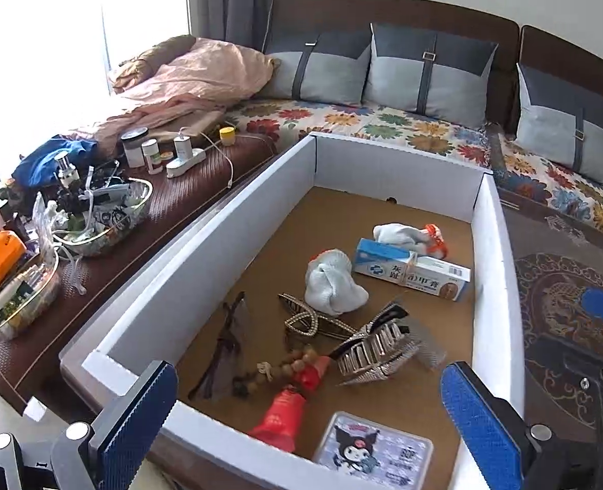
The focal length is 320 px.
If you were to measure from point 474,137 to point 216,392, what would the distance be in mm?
1221

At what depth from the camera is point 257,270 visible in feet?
1.346

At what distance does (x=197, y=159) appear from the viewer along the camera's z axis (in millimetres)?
848

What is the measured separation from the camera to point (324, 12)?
1.333 metres

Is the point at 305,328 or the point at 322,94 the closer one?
the point at 305,328

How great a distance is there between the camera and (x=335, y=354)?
29.1 cm

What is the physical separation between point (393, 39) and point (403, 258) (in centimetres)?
130.3

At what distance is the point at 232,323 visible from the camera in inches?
12.58

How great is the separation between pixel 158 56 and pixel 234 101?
45.2cm

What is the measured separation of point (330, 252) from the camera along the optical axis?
36.9 cm

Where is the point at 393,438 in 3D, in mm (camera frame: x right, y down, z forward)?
(74, 153, 211)

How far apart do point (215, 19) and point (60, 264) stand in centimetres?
152.0

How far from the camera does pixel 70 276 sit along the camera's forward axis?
0.498 meters

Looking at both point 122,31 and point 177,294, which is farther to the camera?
point 122,31

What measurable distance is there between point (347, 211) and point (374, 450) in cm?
38.0

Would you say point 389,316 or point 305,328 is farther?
point 305,328

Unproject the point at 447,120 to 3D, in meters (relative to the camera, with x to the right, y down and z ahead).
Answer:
(0.620, -0.548, 1.189)

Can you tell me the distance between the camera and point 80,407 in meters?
0.494

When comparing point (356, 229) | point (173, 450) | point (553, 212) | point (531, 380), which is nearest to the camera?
point (173, 450)

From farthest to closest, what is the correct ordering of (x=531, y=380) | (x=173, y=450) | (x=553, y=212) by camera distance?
(x=553, y=212) > (x=531, y=380) > (x=173, y=450)

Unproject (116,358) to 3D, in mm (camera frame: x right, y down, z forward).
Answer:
(-151, 88, 214)

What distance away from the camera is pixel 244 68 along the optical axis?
126.7 centimetres

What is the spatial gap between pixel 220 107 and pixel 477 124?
1078 mm
